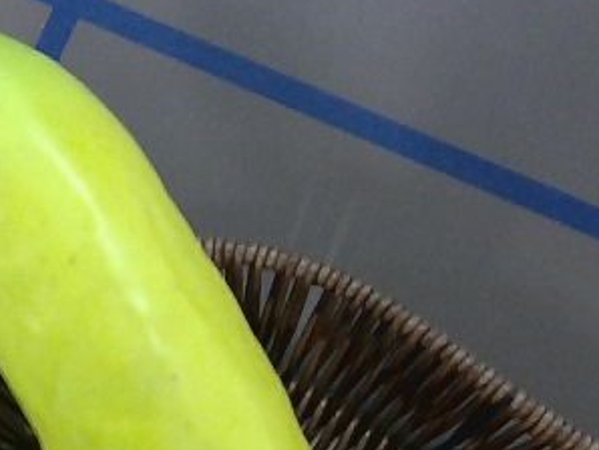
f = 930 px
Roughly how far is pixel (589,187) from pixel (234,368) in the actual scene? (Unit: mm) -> 222 millimetres.
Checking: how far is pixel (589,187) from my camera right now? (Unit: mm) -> 333 millimetres.
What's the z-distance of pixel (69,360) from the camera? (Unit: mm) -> 138 millimetres.
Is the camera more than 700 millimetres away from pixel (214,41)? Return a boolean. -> False
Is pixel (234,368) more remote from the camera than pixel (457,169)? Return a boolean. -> False
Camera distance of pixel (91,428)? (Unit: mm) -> 137 millimetres.
